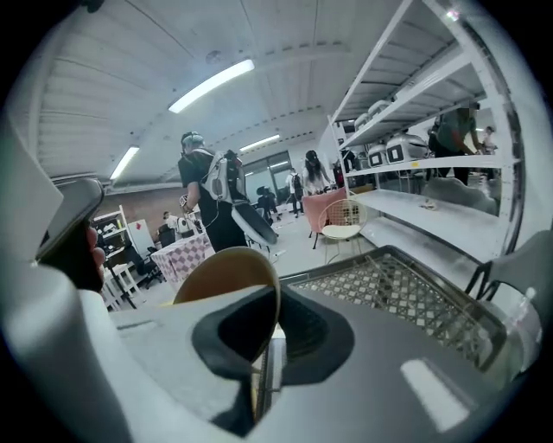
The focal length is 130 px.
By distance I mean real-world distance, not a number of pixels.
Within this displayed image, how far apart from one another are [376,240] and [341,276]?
4.319 feet

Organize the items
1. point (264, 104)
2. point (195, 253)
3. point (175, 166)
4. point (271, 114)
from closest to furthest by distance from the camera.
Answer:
point (195, 253), point (264, 104), point (271, 114), point (175, 166)

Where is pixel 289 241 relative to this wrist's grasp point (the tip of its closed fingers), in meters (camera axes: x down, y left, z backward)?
(0.333, -0.237, -2.493)

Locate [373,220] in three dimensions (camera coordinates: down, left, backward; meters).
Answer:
(-0.042, -1.644, -1.941)

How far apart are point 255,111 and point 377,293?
3445 mm

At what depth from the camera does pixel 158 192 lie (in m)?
3.63

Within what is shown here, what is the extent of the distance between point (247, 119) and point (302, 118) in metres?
1.58

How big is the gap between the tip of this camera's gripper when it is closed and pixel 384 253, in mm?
630

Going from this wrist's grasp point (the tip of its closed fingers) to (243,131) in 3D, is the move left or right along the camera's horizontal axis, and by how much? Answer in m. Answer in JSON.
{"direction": "left", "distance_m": 0.942}

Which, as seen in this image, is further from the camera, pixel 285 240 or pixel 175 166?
pixel 175 166

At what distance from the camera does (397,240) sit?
1.22m

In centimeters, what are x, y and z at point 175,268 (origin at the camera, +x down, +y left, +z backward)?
(49.6, 109.8, -115.7)

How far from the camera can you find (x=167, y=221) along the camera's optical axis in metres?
2.55

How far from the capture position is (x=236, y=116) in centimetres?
231.8

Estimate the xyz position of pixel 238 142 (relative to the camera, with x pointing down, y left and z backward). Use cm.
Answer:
(-253.5, 122.0, -365.1)

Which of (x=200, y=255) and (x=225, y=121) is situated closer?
(x=200, y=255)

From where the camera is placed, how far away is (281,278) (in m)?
0.57

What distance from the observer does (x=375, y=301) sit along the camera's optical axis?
315 millimetres

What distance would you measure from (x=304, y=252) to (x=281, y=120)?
3.39m

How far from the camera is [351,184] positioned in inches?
172.91

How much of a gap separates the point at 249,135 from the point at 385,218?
400.9 centimetres

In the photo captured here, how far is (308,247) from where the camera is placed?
2.11 m

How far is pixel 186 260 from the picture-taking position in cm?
131.2

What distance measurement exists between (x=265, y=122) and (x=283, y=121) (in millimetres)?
516

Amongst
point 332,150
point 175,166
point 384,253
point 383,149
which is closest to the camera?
point 384,253

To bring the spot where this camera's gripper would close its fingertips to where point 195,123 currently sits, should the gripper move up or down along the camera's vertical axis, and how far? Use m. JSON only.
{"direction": "up", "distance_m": 2.069}
